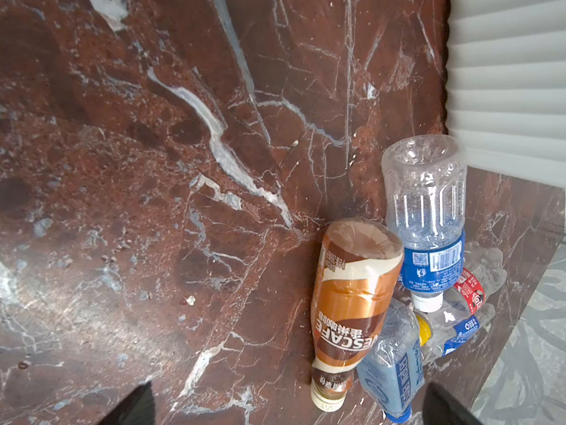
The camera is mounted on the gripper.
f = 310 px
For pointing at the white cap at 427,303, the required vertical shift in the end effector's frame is down.
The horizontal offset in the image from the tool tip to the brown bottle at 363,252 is 53 millimetres right.
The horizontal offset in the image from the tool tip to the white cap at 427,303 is 144 millimetres right.
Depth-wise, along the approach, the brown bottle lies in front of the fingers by 114 millimetres.
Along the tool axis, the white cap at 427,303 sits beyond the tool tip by 181 millimetres.
